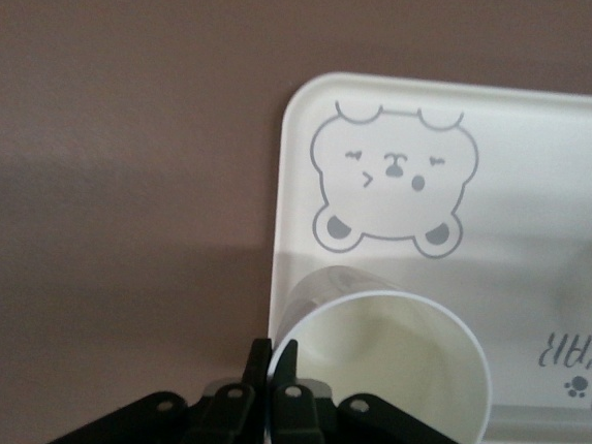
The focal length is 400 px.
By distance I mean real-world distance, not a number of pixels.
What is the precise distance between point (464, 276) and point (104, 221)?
0.23m

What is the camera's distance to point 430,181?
24.5cm

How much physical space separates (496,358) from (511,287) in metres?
0.05

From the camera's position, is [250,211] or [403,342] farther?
[250,211]

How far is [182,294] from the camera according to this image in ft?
0.81

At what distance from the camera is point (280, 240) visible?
0.795ft

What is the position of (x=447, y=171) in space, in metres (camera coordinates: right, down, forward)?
(0.093, -0.031, 0.245)

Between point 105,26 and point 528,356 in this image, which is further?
point 528,356

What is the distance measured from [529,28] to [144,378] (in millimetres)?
323

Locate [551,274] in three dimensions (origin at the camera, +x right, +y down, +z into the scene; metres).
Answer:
(0.165, 0.034, 0.255)

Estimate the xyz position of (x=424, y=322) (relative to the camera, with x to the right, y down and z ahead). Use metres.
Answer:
(0.064, 0.051, 0.200)

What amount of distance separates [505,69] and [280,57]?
13.8cm

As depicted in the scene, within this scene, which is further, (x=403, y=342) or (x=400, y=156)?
(x=400, y=156)

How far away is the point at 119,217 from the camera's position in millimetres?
242

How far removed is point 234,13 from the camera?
0.23 metres

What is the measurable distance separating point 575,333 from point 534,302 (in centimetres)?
3.7

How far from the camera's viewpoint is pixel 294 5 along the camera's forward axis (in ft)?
0.77

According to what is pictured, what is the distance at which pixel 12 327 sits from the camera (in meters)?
0.25

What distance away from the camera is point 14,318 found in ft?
0.81

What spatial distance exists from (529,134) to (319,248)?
14.7 centimetres

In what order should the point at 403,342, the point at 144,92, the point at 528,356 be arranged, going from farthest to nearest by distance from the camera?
the point at 528,356 → the point at 144,92 → the point at 403,342

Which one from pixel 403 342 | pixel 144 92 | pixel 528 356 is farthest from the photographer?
pixel 528 356

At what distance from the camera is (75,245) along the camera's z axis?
24.3 cm
